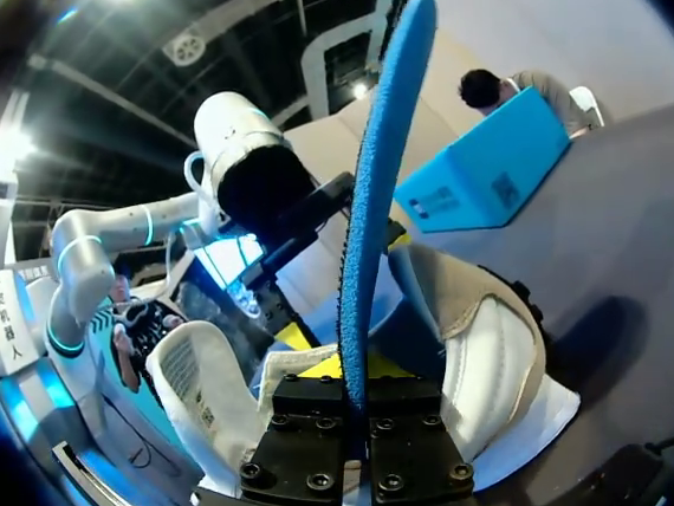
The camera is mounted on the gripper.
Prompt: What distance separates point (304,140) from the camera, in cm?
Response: The depth is 196.7cm.

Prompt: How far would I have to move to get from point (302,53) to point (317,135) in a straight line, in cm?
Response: Close to 328.6cm.

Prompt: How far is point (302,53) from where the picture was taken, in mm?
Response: Roughly 3652mm.

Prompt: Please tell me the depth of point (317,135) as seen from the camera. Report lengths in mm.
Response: The camera is 2040mm from point (317,135).

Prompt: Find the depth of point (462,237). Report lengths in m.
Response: I'd say 0.399m.

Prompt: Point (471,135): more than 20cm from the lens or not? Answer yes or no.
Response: yes

